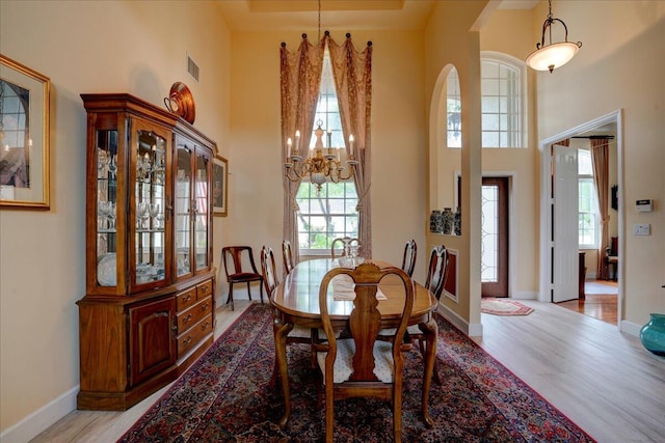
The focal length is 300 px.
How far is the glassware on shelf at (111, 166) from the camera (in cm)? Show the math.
Opposite edges: (112, 155), (113, 178)
Physical span ~ 16.4 cm
Span in pixels = sqrt((113 - 112)**2 + (178 - 155)**2) = 23 px
Distance = focal length * physical span / span in pixels = 300 * 16.4 / 23 = 213.9 cm
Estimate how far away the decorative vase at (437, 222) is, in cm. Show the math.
Opposite edges: (436, 209), (436, 233)
Physical span ~ 34.7 cm
Span in pixels = 233 - 209 = 24 px
Distance = focal length * physical span / span in pixels = 300 * 34.7 / 24 = 433.8 cm
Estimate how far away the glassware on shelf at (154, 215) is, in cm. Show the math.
Opposite edges: (154, 203), (154, 226)
Physical span ~ 17.3 cm
Span in pixels = 226 - 203 = 23 px
Distance = focal length * physical span / span in pixels = 300 * 17.3 / 23 = 225.7 cm
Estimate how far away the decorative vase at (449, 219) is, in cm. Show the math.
Opposite edges: (448, 207), (448, 234)
Physical span ~ 35.7 cm
Span in pixels = 234 - 207 = 27 px
Distance = focal length * physical span / span in pixels = 300 * 35.7 / 27 = 396.7 cm
